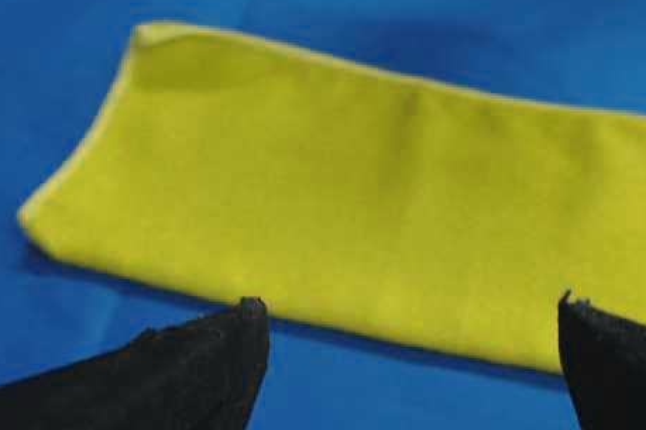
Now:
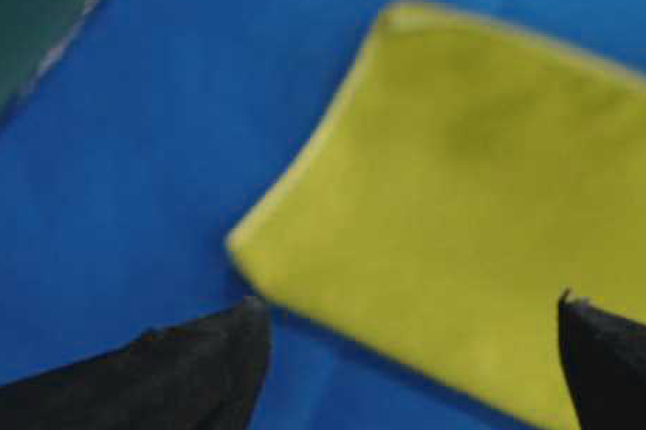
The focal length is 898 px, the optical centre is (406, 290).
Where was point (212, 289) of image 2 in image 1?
[10, 257]
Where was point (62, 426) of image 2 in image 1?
on the gripper
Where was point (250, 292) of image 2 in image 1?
[43, 256]
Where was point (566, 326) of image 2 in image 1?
on the gripper
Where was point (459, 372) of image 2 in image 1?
[217, 289]
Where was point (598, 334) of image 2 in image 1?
on the gripper
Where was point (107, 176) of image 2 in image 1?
out of view
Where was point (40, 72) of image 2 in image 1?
out of view
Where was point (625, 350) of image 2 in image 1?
on the gripper
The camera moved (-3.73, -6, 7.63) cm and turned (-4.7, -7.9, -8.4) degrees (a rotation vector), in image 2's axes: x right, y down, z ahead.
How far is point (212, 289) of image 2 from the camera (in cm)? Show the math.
In image 1: (10, 257)
Lens distortion: small
With the camera's turn undone = (10, 257) rotated by (4.7, 7.9, 8.4) degrees = (161, 140)
Shift in y = 140 − 289 = -149 px
Pixels from centre = 140 − 290 = -150 px
Depth = (focal length × move down − pixels from centre × move ahead) ÷ shift = (898 × (-6) − (-150) × 7.63) ÷ (-149) = (-5388 − (-1144.5)) ÷ (-149) = -4243.5 ÷ (-149) = 28.5 cm
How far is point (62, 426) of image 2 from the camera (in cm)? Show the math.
In image 1: it moves with the camera, so can't triangulate
Estimated depth ≈ 9.7 cm
